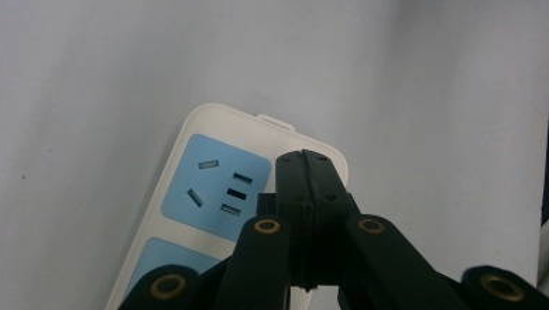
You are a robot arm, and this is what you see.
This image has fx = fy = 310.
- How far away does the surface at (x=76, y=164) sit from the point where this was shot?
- 14.2 cm, roughly.
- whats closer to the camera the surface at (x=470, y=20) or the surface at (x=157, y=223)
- The surface at (x=157, y=223) is nearer the lens.
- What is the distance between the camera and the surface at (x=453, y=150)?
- I'd estimate 16.4 cm.
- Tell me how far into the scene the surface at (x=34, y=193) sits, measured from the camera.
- I'd estimate 13.9 cm.
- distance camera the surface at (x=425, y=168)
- The surface at (x=425, y=168) sits about 16.1 cm away.
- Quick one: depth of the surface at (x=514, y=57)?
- Looks like 17.7 cm.
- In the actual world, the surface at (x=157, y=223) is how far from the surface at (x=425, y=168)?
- 13.3 cm or so.
